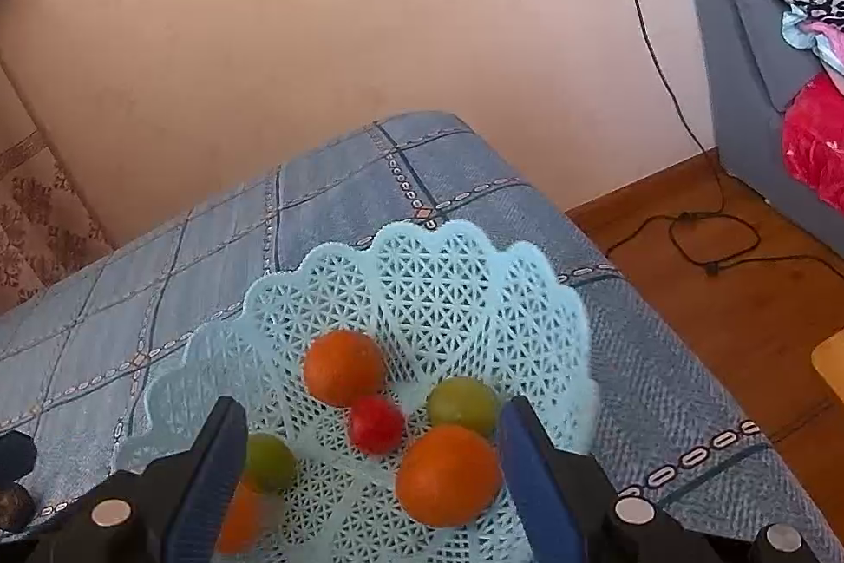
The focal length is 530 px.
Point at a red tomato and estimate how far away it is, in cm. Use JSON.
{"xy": [376, 420], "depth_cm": 22.0}
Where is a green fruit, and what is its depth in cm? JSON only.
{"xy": [270, 467], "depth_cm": 22.4}
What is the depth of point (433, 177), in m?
0.421
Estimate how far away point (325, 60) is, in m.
1.148
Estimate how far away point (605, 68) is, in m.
1.216
